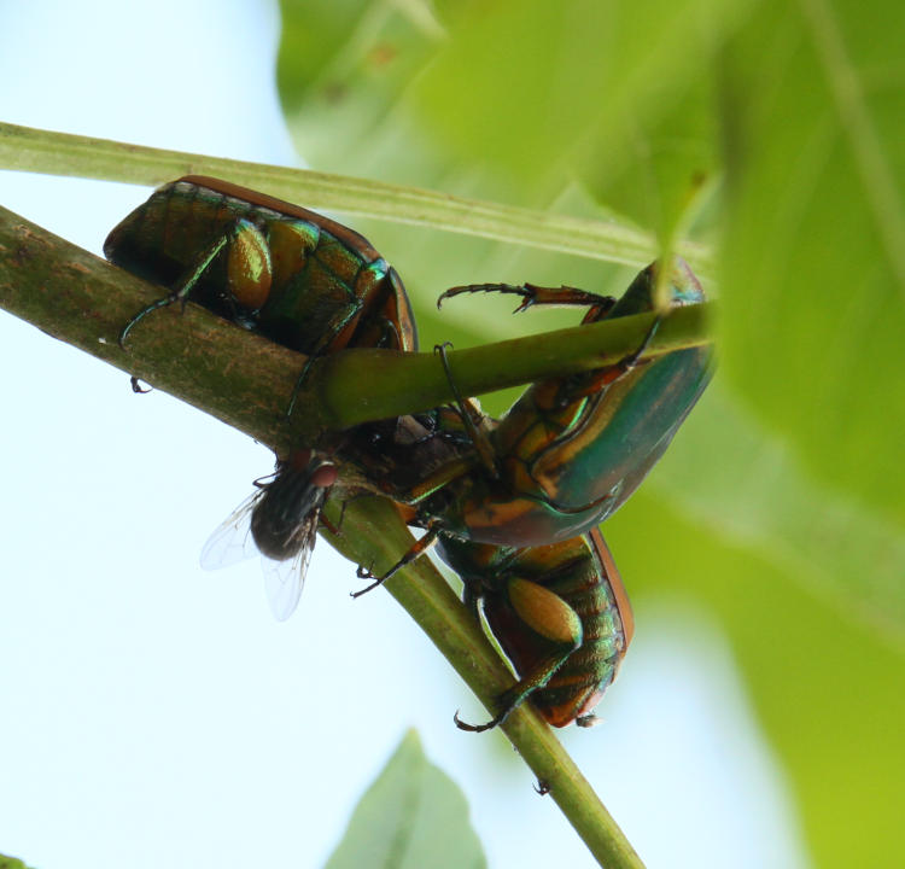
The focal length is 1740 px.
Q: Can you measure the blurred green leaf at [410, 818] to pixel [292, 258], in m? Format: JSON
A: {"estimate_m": 0.044}
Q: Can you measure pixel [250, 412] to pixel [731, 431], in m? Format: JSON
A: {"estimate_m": 0.047}
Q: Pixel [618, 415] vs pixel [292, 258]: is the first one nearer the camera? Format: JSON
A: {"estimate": true}
